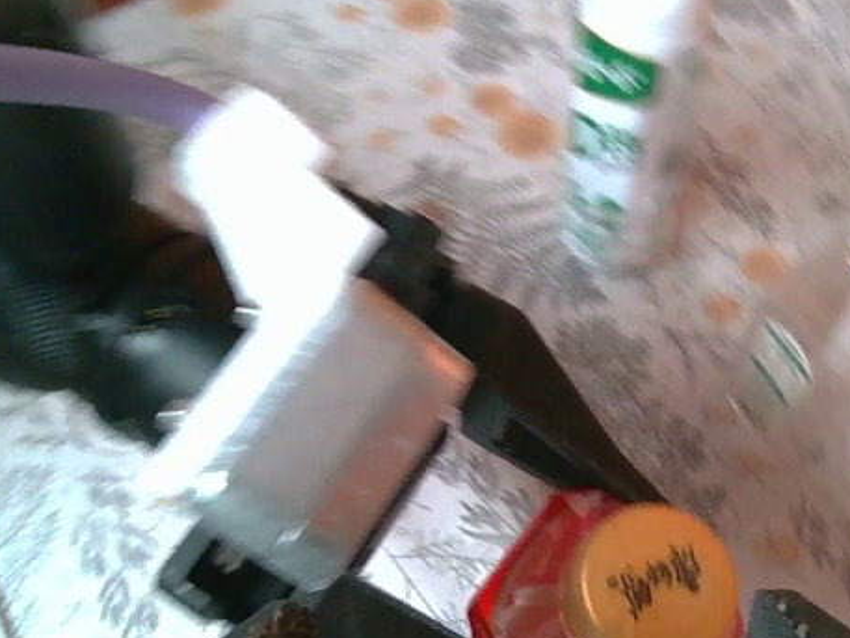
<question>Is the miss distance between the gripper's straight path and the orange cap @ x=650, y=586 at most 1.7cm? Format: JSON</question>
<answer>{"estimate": false}</answer>
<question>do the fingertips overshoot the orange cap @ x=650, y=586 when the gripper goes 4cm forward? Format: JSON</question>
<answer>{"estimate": true}</answer>
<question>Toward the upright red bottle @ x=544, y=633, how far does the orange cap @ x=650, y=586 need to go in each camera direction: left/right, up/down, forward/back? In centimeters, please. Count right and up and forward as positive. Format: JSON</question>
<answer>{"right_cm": -1.7, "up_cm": -2.2, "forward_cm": 4.1}</answer>
